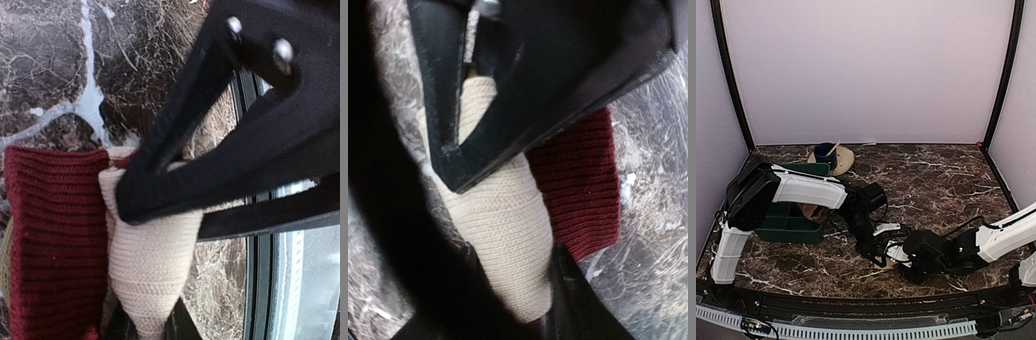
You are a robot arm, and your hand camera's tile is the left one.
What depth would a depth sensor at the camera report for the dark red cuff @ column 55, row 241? The distance between the lens and the dark red cuff @ column 55, row 241 is 2.7 inches.
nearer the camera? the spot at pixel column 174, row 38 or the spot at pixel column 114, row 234 Looking at the spot at pixel column 174, row 38 and the spot at pixel column 114, row 234, the camera sits closer to the spot at pixel column 114, row 234.
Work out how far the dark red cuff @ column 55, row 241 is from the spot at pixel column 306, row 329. The Euclidean distance from the dark red cuff @ column 55, row 241 to the spot at pixel column 306, row 329 measures 15.4 inches.
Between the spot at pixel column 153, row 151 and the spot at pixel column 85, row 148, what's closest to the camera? From the camera's viewpoint, the closer of the spot at pixel column 153, row 151 and the spot at pixel column 85, row 148 is the spot at pixel column 153, row 151.
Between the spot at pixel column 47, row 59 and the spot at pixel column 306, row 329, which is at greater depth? For the spot at pixel column 47, row 59 versus the spot at pixel column 306, row 329, the deeper object is the spot at pixel column 306, row 329.
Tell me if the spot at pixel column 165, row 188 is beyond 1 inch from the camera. yes
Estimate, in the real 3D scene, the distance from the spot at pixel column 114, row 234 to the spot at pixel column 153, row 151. Between the spot at pixel column 114, row 234 and the spot at pixel column 153, row 151, the distance is 1.2 inches.
